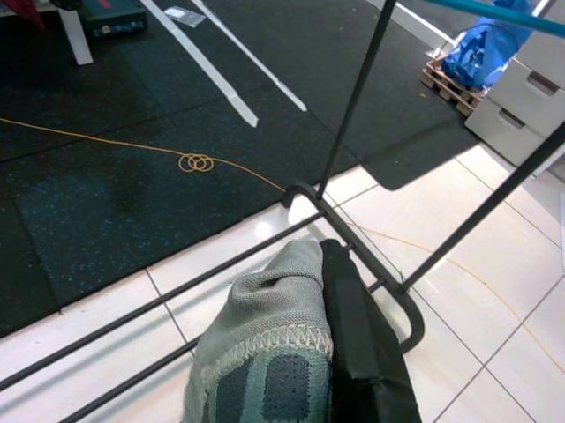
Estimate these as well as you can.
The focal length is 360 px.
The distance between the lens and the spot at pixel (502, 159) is 4 feet.
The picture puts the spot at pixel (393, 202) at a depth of 4 feet.
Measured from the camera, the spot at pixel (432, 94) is 5 feet away.
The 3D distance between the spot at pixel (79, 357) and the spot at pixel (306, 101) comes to 3 feet.
